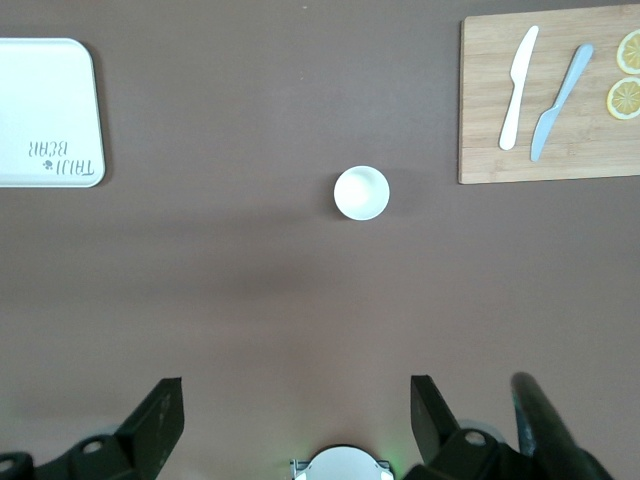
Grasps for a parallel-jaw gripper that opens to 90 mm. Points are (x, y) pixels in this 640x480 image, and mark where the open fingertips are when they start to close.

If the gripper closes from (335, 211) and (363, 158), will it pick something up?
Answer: Yes

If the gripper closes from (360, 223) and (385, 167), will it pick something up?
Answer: Yes

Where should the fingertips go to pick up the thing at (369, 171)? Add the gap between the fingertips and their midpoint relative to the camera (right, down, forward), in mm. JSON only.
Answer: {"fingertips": [[336, 211], [392, 185]], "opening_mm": 90, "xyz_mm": [61, -63, 571]}

